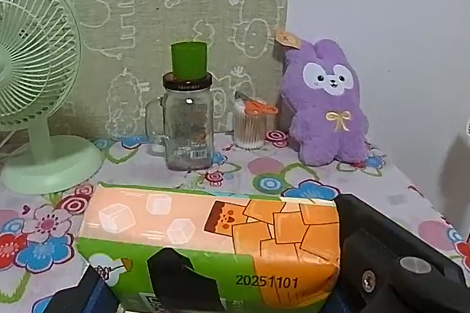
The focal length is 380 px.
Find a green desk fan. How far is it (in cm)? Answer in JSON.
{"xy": [2, 39], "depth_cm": 37.7}
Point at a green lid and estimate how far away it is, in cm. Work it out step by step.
Position in the image: (189, 56)
Endpoints: (188, 41), (188, 79)
Size in the image = 79 - 41 = 38 px
Actual size ≈ 5.5 cm
Depth = focal length × actual size / size in the image = 380 × 5.5 / 38 = 55.0 cm
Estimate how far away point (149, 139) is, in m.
0.680
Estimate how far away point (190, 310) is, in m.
0.103
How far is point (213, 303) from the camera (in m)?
0.098
